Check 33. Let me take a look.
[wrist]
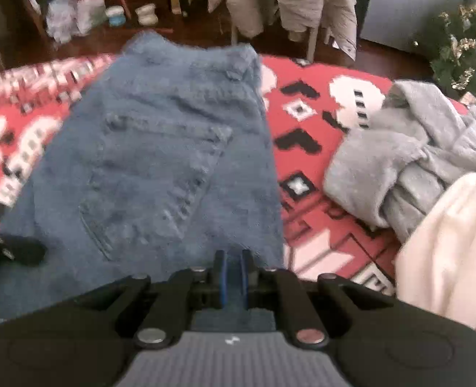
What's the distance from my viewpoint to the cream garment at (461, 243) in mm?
131
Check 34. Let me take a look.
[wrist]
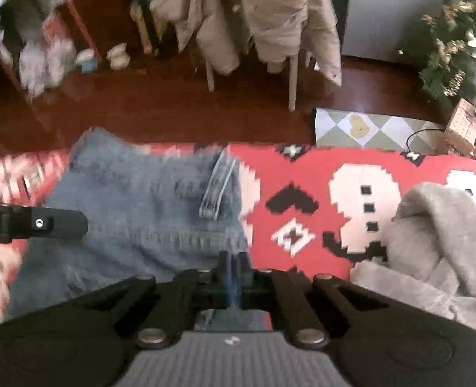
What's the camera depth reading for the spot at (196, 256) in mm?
181
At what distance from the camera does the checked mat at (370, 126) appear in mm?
916
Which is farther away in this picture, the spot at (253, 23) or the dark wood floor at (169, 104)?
dark wood floor at (169, 104)
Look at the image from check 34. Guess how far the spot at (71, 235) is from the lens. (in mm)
179
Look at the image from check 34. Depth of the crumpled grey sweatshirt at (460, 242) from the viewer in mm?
125
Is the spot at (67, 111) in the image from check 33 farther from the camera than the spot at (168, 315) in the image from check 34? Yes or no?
yes
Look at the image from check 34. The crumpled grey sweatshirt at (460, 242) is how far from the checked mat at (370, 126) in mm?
914
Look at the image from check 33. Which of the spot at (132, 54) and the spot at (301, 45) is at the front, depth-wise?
spot at (132, 54)
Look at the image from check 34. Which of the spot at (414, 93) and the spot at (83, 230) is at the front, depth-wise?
spot at (83, 230)
